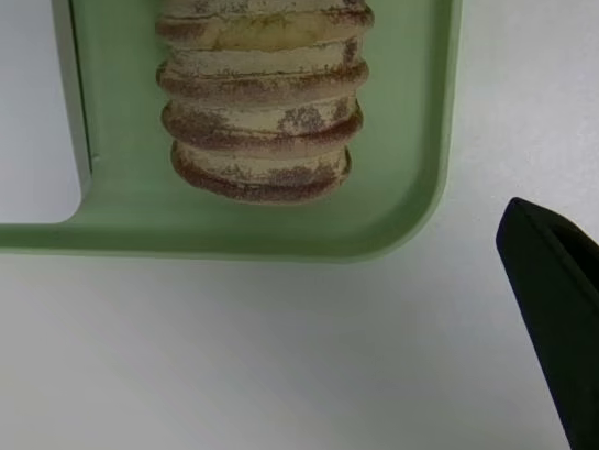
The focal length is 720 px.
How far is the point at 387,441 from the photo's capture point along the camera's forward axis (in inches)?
12.27

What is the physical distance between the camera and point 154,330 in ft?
0.98

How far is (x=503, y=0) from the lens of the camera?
0.24m

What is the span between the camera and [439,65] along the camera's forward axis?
25.0 cm

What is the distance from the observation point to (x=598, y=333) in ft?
0.32

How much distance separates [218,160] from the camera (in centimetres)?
22.7

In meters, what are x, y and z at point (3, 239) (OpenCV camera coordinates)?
(-0.124, 0.006, 0.282)

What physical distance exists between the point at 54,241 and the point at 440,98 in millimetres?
157

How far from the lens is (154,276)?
0.29 meters

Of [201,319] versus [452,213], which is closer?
[452,213]

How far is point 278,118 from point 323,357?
0.387 feet

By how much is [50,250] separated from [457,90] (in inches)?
6.47

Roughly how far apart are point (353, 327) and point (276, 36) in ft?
0.42

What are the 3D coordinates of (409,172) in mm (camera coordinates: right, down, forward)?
(37, -18, 265)

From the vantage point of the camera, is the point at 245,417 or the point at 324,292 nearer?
the point at 324,292

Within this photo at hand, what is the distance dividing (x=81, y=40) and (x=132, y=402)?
0.16 m

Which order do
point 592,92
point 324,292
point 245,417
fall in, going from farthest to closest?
point 245,417
point 324,292
point 592,92

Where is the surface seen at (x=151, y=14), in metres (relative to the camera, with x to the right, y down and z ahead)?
(-0.052, -0.073, 0.247)

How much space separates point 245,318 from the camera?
292 millimetres

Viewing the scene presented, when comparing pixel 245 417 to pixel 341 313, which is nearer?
pixel 341 313

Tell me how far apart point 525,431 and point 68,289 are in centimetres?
19.6

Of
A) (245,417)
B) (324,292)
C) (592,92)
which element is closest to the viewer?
(592,92)

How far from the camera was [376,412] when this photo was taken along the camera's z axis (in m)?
0.31
